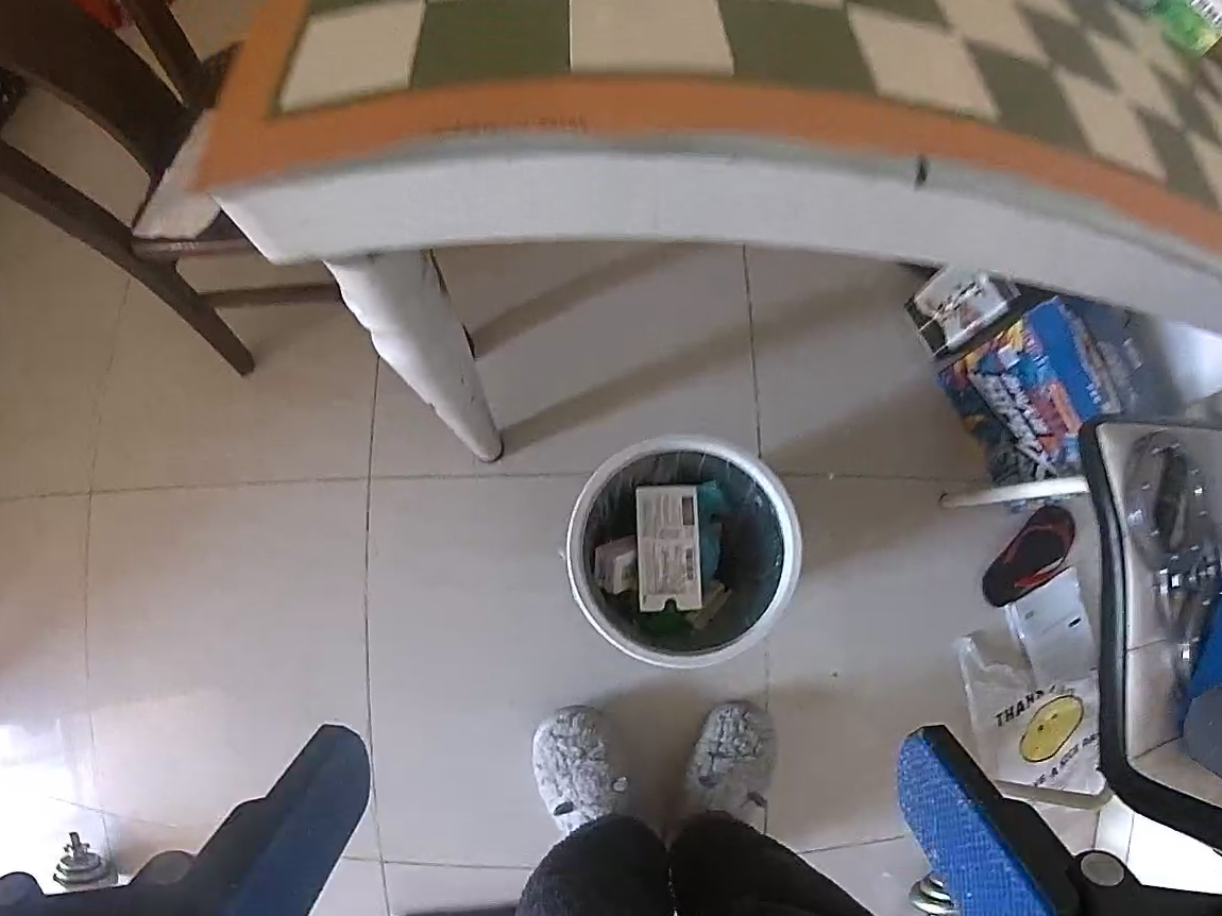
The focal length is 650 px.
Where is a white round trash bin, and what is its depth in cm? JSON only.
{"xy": [791, 554], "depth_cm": 68.4}
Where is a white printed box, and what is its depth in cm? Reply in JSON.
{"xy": [668, 544], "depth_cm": 74.0}
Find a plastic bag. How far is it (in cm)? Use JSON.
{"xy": [1040, 722], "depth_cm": 85.0}
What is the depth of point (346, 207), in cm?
25.6
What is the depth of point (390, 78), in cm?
22.7
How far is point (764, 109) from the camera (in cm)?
23.5
